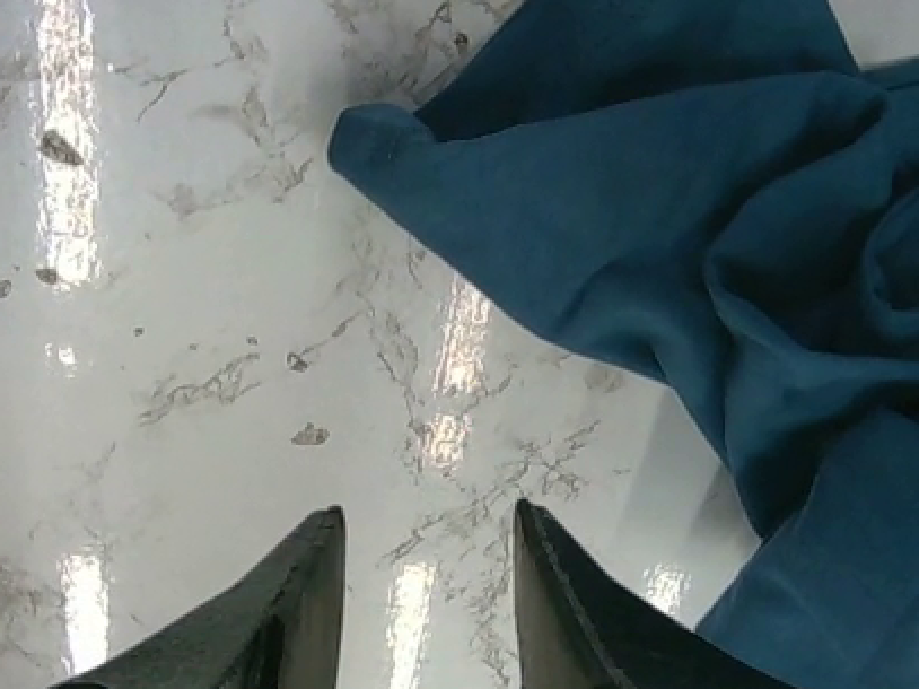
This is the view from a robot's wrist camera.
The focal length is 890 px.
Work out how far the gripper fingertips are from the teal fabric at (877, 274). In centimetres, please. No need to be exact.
15 cm
